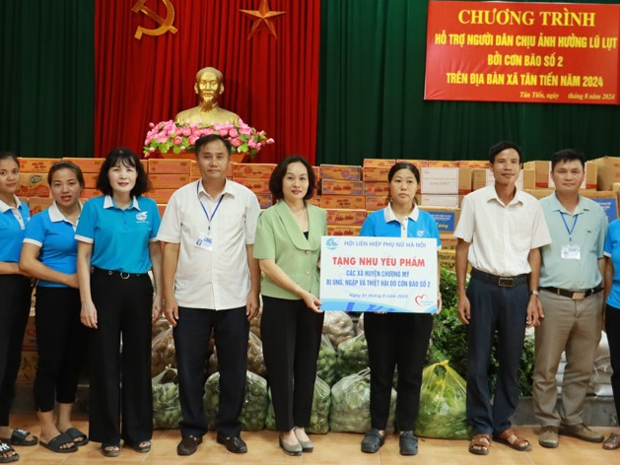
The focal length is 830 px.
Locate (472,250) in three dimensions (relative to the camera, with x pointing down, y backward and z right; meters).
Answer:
(0.08, -3.74, 0.74)

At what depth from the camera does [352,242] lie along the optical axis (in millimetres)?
3550

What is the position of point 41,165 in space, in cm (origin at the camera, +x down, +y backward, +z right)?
(-58, -718, -231)

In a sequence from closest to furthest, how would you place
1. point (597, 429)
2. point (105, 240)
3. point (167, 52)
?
point (105, 240) < point (597, 429) < point (167, 52)

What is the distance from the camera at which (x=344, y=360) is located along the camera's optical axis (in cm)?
426

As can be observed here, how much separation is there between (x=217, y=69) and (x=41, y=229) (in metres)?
5.48

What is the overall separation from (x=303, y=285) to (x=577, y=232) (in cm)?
127

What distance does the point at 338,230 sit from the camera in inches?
284

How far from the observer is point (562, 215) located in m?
3.74

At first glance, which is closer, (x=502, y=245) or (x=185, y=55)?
(x=502, y=245)

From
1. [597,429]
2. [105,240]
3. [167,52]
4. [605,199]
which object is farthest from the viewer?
[167,52]

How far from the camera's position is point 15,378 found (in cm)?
373

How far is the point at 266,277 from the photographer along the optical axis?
143 inches

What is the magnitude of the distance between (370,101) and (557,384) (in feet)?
18.5

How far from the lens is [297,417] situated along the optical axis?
3769mm

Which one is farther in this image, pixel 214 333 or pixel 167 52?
pixel 167 52

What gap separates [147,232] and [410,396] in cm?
137

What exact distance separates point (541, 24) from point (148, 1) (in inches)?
168

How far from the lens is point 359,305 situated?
3.55 metres

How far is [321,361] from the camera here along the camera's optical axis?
13.8 feet

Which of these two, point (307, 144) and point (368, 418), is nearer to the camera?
point (368, 418)

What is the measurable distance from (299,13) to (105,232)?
6.04 metres

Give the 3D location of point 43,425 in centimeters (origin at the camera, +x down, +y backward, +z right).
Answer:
(85, -370, -118)
